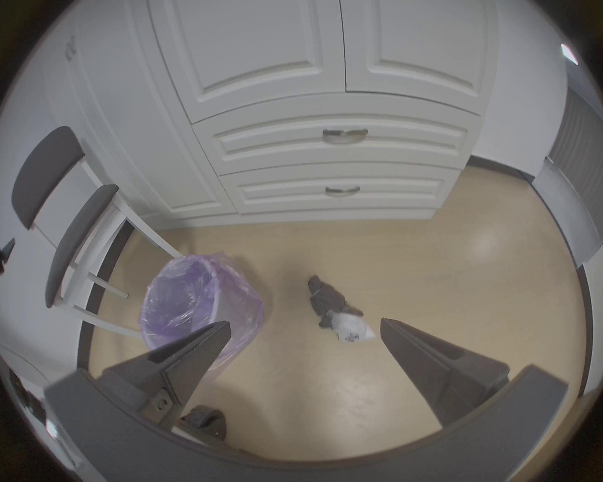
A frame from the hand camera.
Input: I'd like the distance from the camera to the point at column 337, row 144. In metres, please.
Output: ~0.379 m.
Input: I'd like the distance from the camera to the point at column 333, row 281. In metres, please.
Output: ~0.506 m.
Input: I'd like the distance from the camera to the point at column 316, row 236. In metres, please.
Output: ~0.616 m.
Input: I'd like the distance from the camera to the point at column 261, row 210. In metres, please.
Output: ~0.608 m.
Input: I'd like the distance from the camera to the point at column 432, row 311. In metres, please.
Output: ~0.396 m.
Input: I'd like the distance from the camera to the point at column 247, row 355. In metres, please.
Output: ~0.409 m.
